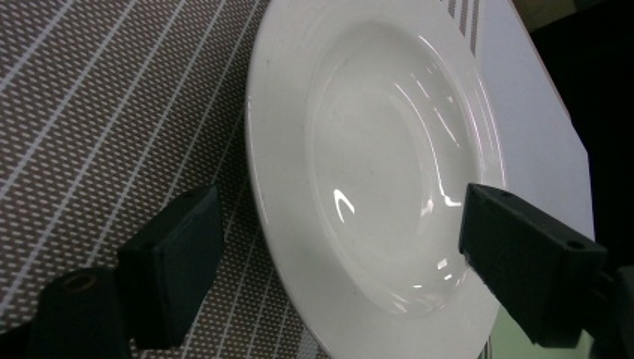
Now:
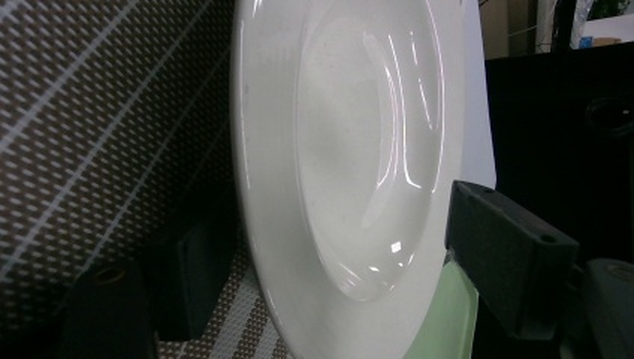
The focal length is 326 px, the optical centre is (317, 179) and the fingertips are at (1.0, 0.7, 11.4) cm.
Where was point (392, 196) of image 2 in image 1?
[433, 219]
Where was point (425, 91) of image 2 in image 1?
[444, 118]
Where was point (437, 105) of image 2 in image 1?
[464, 124]
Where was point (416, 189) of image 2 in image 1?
[456, 207]
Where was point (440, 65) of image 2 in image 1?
[459, 89]
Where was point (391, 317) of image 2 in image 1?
[444, 330]
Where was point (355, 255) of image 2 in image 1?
[397, 276]
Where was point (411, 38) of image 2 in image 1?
[414, 78]
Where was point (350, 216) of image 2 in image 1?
[393, 244]
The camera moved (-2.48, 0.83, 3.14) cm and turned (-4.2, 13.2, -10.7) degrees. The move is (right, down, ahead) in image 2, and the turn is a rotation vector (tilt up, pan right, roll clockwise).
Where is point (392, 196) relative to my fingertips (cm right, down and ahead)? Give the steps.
Same point in image 1: (433, 219)
Lens distortion: small
With the camera's turn undone = (433, 219) rotated by (4.2, -13.2, 10.7) degrees = (347, 206)
Disparity in x = 347 - 392 = -45 px
Pixels from centre = 347 - 317 = 30 px
Depth = (focal length × move right - pixels from centre × move ahead) / disparity = (326 × (-2.48) - 30 × 3.14) / (-45) = (-808.48 - 94.2) / (-45) = -902.68 / (-45) = 20.1 cm
Right of the camera = (x - centre x) × depth / focal length = (392 - 317) × 20.1 / 326 = 4.6 cm
Down from the camera = (y - centre y) × depth / focal length = (196 - 179) × 20.1 / 326 = 1.0 cm
From the fingertips = (right, down, depth) - fingertips = (4.6, 1.0, 20.1) - (1.0, 0.7, 11.4) = (3.6, 0.3, 8.7) cm
Between the fingers? no
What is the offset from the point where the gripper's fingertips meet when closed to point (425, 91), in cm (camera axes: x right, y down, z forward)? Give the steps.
Same point in image 1: (444, 118)
Lens distortion: small
With the camera's turn undone = (444, 118) rotated by (4.2, -13.2, 10.7) degrees = (375, 114)
Disparity in x = 375 - 425 = -50 px
Pixels from centre = 375 - 317 = 58 px
Depth = (focal length × move right - pixels from centre × move ahead) / disparity = (326 × (-2.48) - 58 × 3.14) / (-50) = (-808.48 - 182.12) / (-50) = -990.6 / (-50) = 19.8 cm
Right of the camera = (x - centre x) × depth / focal length = (425 - 317) × 19.8 / 326 = 6.6 cm
Down from the camera = (y - centre y) × depth / focal length = (91 - 179) × 19.8 / 326 = -5.3 cm
From the fingertips = (right, down, depth) - fingertips = (6.6, -5.3, 19.8) - (1.0, 0.7, 11.4) = (5.6, -6.0, 8.4) cm
Between the fingers? no
